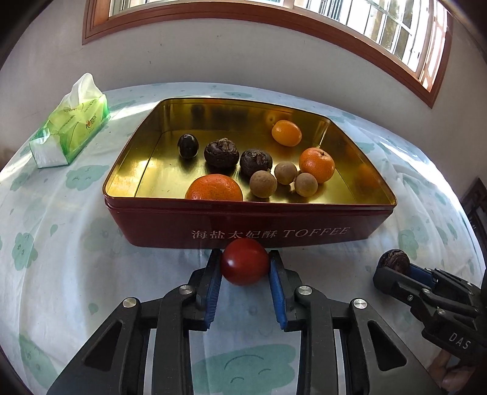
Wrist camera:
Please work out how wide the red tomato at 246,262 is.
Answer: Approx. 3.0cm
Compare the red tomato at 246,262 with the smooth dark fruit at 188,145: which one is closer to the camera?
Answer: The red tomato
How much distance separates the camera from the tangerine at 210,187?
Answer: Approx. 11.9cm
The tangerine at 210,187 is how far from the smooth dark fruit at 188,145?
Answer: Approx. 8.9cm
